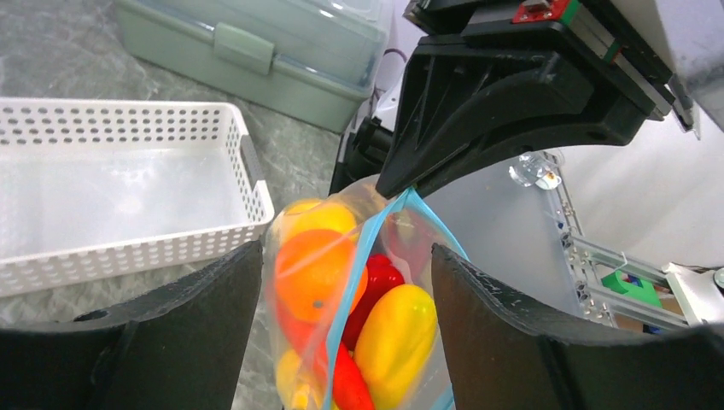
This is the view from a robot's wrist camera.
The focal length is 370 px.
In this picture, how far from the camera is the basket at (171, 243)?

approx. 394 millimetres

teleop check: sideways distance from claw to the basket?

199 millimetres left

